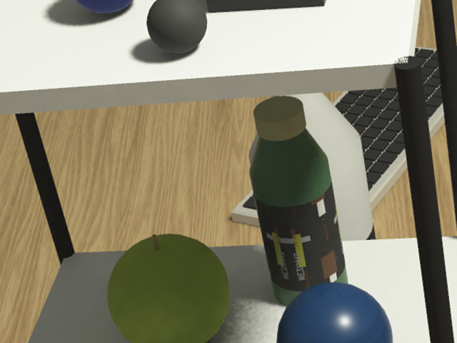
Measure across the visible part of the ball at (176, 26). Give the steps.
True span ≈ 2.8 cm
Endpoints: (147, 26), (206, 26)
Span in pixels = 206 - 147 = 59 px
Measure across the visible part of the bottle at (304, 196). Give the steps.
True span ≈ 4.8 cm
Endpoints: (255, 206), (332, 191)
Span in pixels = √((332 - 255)² + (206 - 191)²) = 78 px
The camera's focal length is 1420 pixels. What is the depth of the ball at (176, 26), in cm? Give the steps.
Depth = focal length · true span / span in pixels = 1420 · 2.8 / 59 = 67.4 cm
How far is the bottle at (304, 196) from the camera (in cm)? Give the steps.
Depth = focal length · true span / span in pixels = 1420 · 4.8 / 78 = 87.4 cm
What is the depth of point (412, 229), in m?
1.38
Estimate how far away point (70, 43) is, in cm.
71.4
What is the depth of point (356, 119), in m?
1.54
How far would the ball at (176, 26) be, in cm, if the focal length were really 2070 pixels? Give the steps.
Depth = focal length · true span / span in pixels = 2070 · 2.8 / 59 = 98.2 cm
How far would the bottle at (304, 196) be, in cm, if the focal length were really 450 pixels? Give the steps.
Depth = focal length · true span / span in pixels = 450 · 4.8 / 78 = 27.7 cm
